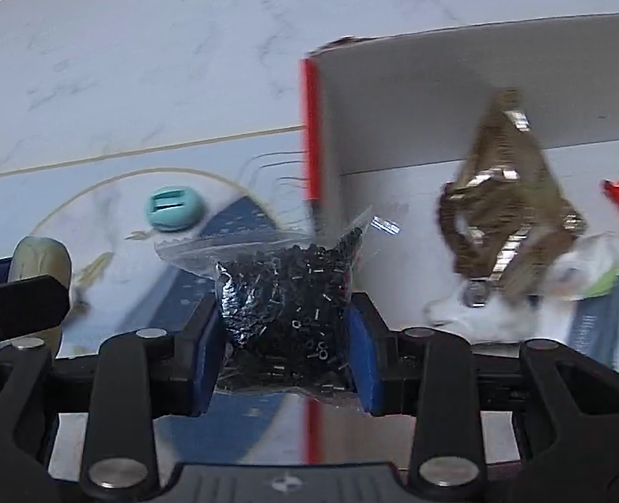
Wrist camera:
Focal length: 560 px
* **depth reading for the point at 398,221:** 34.8 centimeters
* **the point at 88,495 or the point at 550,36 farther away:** the point at 550,36
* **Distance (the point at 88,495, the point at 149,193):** 36.3 centimeters
